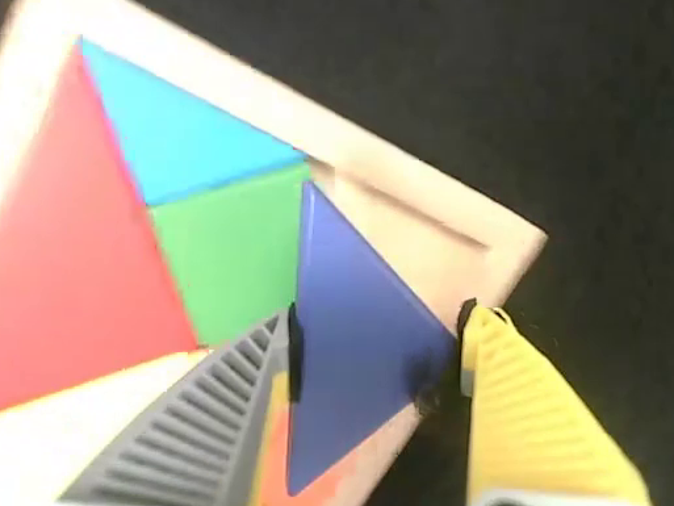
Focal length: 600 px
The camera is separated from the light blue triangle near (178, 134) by 5 inches.
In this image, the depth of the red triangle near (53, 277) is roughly 5 inches.
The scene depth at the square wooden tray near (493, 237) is 6 inches.
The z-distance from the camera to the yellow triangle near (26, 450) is 6 inches.
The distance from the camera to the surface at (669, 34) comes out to 5 inches.
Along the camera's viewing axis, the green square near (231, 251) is 5 inches out.
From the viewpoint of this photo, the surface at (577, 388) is 7 inches away.
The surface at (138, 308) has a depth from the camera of 5 inches.
